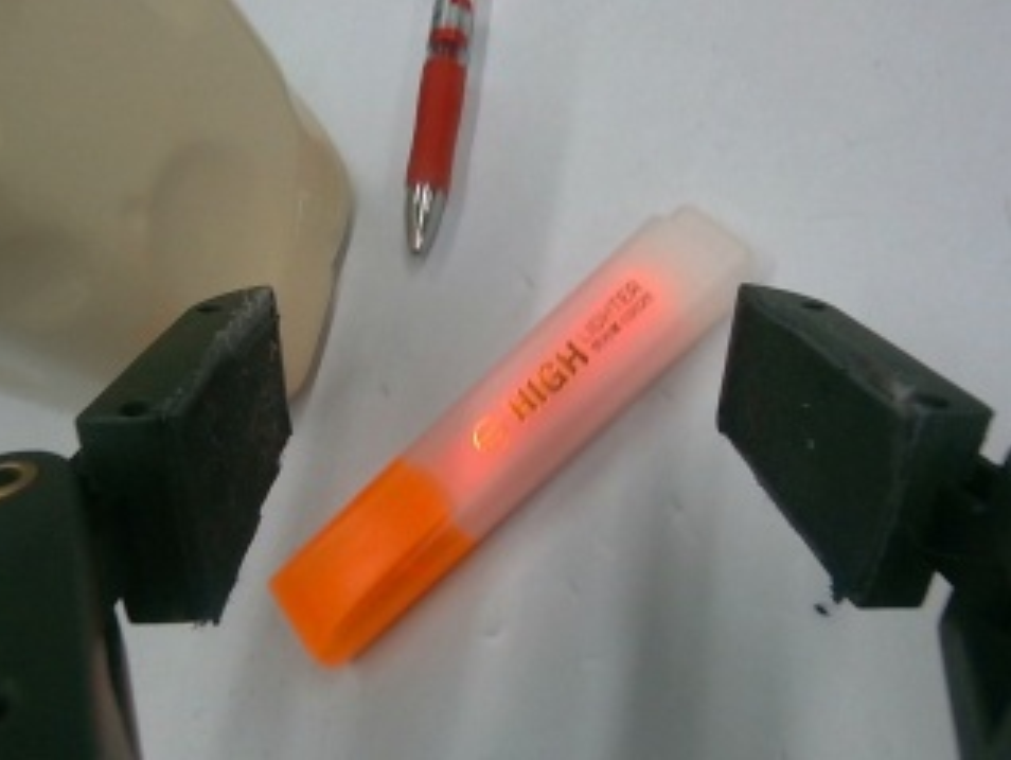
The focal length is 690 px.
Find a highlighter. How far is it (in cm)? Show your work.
Position in the image: (637, 313)
Edges: (297, 628), (724, 232)
Size in pixels = √((724 − 297)² + (628 − 232)²) = 582 px
Actual size ≈ 11.8 cm
Distance = focal length × actual size / size in pixels = 690 × 11.8 / 582 = 14.0 cm
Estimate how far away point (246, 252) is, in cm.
13.7
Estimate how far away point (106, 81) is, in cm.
10.4
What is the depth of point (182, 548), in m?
0.077
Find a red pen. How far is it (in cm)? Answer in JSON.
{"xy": [453, 30], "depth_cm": 18.5}
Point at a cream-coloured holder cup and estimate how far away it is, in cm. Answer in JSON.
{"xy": [71, 170], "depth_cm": 10.0}
